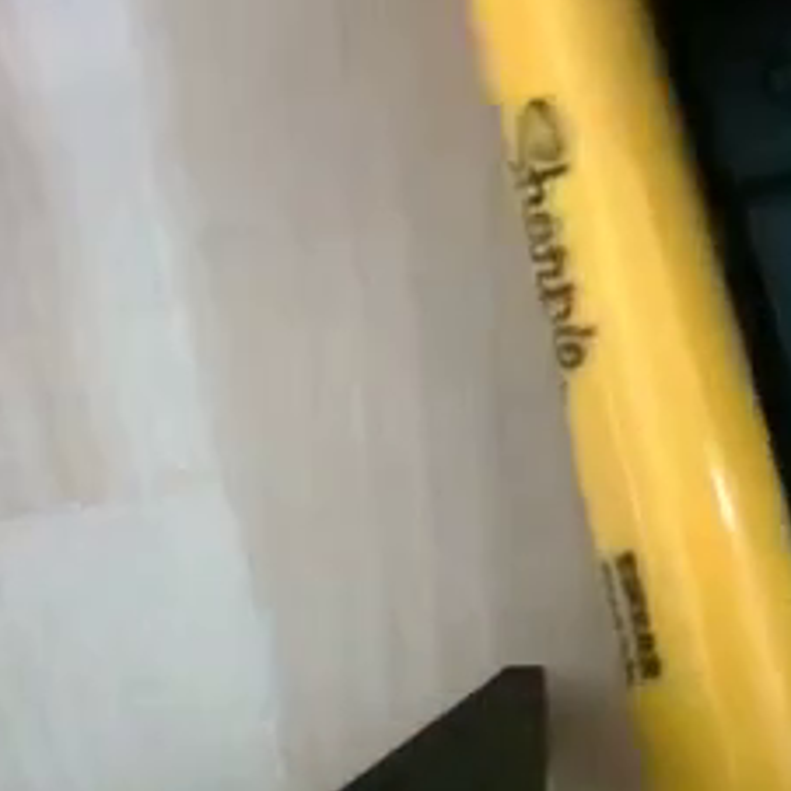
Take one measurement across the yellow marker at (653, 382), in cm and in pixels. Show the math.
Real size ≈ 1.8 cm
Edge pixels: (569, 402), (746, 361)
Size in pixels = √((746 - 569)² + (402 - 361)²) = 182 px
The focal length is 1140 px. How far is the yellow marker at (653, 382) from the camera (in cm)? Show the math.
Distance = focal length × real size / size in pixels = 1140 × 1.8 / 182 = 11.3 cm
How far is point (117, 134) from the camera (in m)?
0.136
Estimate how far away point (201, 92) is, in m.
0.137
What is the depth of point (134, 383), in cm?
13.1
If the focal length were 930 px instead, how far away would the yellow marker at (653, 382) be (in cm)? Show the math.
Distance = focal length × real size / size in pixels = 930 × 1.8 / 182 = 9.2 cm
